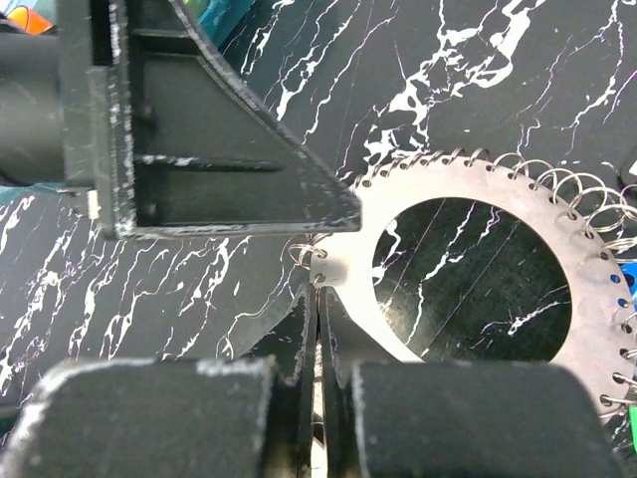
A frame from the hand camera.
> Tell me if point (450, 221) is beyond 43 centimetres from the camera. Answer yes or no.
no
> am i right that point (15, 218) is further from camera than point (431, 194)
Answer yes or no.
yes
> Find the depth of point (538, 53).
21.7 centimetres
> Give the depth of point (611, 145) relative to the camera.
19.0 centimetres
